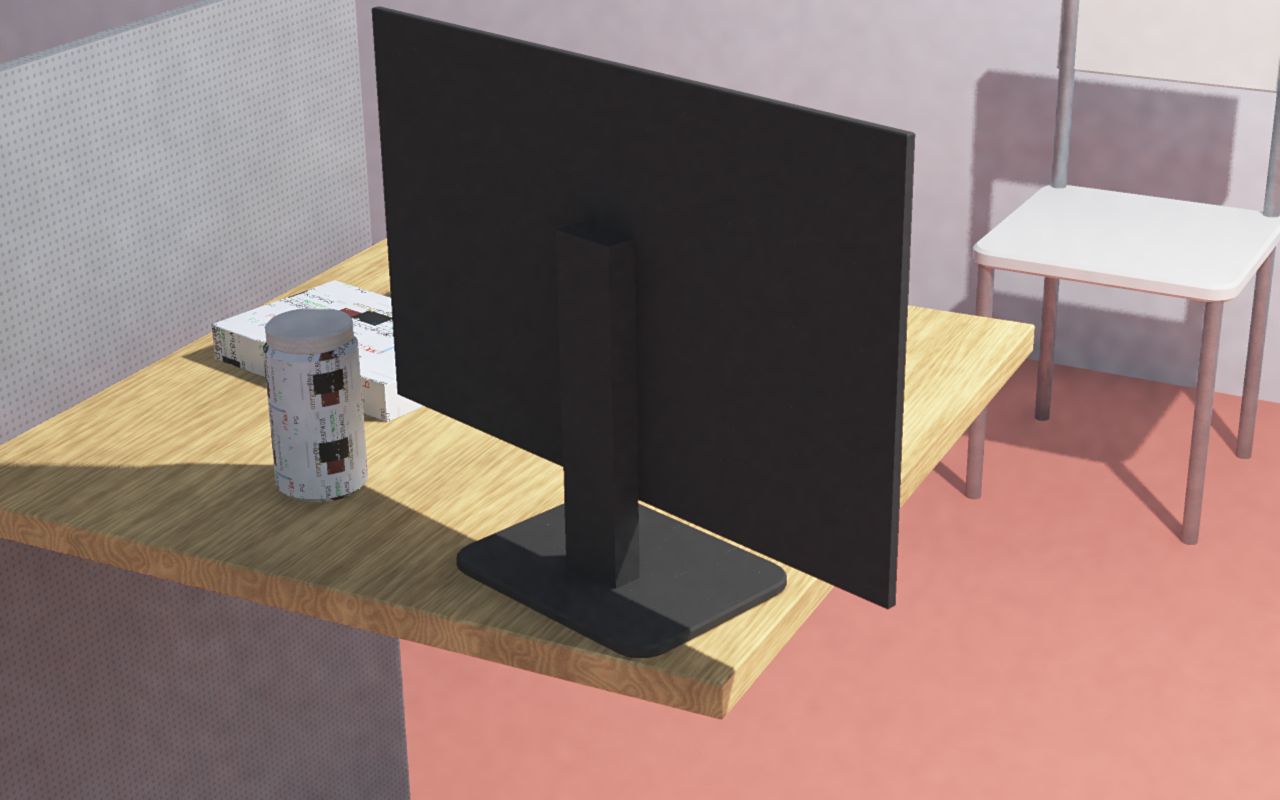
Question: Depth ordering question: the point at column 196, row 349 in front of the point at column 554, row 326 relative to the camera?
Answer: no

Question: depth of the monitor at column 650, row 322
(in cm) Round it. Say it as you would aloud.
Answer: one hundred forty-three centimetres

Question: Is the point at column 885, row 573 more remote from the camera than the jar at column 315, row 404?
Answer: no

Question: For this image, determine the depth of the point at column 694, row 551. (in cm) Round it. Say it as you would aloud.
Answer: one hundred fifty-six centimetres

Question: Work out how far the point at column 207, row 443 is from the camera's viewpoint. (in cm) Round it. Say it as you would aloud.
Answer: one hundred seventy-eight centimetres

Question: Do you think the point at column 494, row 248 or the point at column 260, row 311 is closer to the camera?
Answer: the point at column 494, row 248

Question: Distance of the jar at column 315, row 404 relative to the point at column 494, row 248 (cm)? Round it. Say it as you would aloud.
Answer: twenty-one centimetres

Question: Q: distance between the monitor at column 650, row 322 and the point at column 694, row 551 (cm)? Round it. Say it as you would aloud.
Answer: twenty-two centimetres

